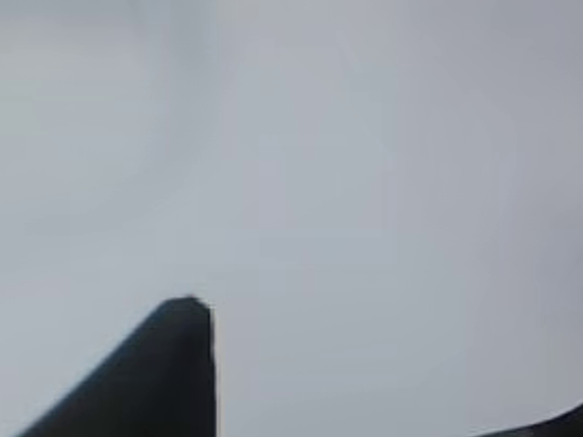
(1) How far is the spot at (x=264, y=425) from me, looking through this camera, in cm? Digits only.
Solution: 35
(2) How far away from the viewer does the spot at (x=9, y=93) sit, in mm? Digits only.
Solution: 323
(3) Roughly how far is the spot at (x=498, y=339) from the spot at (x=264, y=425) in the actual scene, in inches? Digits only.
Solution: 3
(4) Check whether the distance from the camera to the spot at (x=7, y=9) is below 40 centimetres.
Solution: Yes.
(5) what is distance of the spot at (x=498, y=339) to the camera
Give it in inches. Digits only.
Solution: 13
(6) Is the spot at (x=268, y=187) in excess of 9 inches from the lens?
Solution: Yes.
